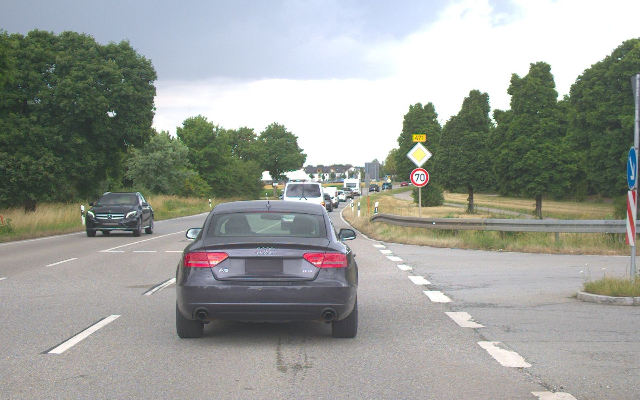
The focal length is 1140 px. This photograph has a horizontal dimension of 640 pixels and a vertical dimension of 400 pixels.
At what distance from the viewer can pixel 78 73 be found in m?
60.6

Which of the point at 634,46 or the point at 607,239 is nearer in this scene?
the point at 607,239

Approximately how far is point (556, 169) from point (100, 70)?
1168 inches

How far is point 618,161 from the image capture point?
55417 mm

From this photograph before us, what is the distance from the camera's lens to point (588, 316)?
1392 centimetres

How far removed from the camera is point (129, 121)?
6178 cm

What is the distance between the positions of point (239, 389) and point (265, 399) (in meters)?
0.58

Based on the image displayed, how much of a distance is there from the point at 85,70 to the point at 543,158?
29.4 metres

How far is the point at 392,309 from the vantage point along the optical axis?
14681mm

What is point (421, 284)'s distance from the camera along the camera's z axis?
739 inches

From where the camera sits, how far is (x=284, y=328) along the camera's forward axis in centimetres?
1072

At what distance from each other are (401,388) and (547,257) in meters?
17.4

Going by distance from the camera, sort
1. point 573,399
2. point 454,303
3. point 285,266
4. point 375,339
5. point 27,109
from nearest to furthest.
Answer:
point 573,399
point 285,266
point 375,339
point 454,303
point 27,109

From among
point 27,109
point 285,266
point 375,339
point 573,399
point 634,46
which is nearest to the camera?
point 573,399

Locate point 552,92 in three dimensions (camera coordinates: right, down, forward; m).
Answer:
(15.14, -6.61, 73.73)

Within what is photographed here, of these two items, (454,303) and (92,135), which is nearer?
(454,303)

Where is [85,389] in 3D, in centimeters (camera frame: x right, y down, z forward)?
(-177, 147, 873)

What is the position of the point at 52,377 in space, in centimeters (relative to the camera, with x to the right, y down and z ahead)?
(-215, 146, 923)

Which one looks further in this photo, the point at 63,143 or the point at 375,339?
the point at 63,143

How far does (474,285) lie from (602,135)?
129 ft

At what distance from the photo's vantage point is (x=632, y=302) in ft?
49.1

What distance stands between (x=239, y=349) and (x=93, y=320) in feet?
9.84

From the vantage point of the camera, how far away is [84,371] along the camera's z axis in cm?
954
